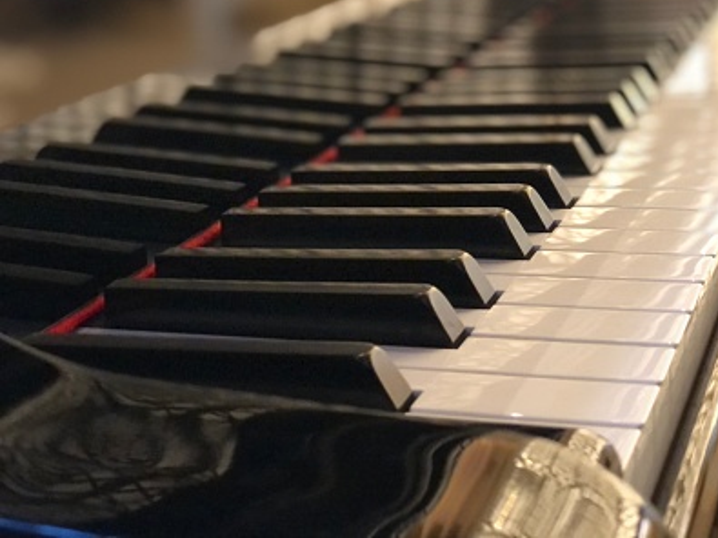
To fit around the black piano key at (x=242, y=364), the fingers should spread 1.1 cm.
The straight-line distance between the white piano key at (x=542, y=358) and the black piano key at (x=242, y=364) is 6.8 cm.
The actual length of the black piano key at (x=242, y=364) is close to 8.4 cm.
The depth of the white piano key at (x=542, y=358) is 48.6 cm.
